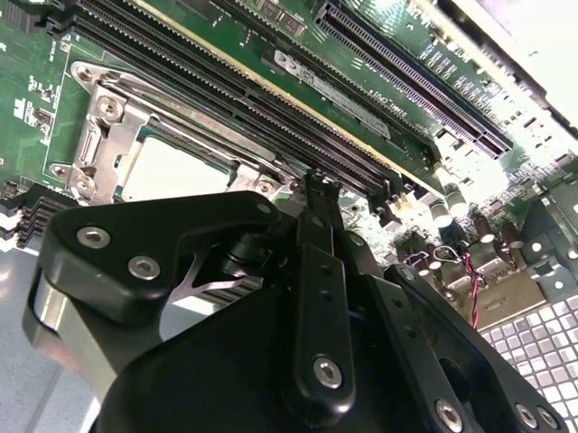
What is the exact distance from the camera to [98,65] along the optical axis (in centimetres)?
12.8

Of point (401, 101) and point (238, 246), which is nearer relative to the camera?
point (238, 246)

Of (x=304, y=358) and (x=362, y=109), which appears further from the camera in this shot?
(x=362, y=109)

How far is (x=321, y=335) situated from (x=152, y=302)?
0.112 ft

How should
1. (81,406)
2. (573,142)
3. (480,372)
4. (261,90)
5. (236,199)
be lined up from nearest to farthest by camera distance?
(573,142) < (480,372) < (236,199) < (261,90) < (81,406)

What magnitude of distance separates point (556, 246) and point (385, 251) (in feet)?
0.258

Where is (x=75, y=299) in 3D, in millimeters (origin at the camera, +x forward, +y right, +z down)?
(71, -43, 17)

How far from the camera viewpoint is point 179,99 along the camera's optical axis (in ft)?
0.449

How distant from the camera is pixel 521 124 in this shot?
13.9 cm

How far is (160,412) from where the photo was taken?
54 mm

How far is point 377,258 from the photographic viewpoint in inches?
7.87

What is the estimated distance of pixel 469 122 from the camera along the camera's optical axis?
0.417 feet

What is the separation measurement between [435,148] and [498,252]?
71mm

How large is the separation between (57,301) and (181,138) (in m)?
0.089

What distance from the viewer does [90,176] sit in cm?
16.0

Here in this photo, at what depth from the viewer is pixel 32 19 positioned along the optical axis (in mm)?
102

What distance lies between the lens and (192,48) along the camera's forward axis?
0.406ft

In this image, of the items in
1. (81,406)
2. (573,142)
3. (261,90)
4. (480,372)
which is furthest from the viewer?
(81,406)

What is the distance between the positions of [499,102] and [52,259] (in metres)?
0.150

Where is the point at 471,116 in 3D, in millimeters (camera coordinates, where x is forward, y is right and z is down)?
(126, 66, -35)

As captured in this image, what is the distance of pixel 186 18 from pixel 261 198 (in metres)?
0.055

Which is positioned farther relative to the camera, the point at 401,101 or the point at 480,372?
the point at 401,101

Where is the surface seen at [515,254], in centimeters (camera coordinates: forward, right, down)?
(18.1, 11.6, 2.1)
